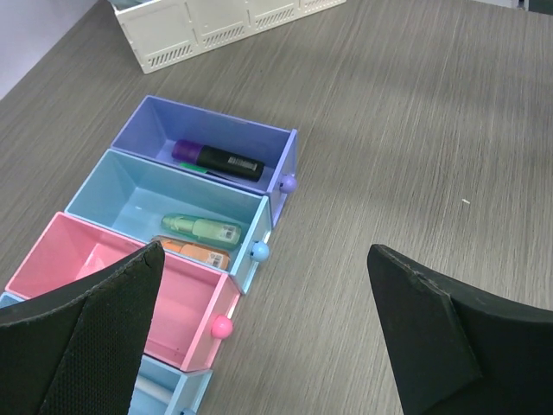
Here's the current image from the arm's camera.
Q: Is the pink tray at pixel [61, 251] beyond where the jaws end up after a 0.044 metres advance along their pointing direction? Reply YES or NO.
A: YES
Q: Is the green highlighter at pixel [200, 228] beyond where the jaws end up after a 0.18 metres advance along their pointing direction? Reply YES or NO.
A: NO
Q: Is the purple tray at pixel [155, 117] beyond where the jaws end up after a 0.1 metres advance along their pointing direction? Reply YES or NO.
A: YES
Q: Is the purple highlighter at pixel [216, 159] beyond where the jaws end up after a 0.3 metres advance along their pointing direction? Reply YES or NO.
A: NO
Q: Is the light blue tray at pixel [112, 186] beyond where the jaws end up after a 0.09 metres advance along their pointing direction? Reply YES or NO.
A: YES
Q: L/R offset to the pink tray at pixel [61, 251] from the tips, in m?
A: Left 0.195 metres
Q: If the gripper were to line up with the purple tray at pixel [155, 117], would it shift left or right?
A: Left
